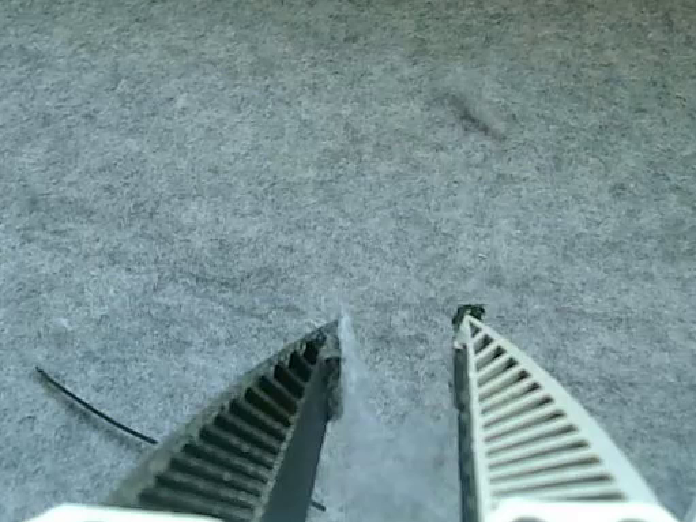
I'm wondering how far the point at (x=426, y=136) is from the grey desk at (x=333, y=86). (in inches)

2.0 in.

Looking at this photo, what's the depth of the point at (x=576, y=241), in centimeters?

22.7 cm.

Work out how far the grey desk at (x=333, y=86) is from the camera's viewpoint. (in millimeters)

271 mm.

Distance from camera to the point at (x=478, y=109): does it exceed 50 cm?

No.

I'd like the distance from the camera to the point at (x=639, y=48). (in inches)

10.8 in.

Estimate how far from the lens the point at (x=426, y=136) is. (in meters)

0.255 m.

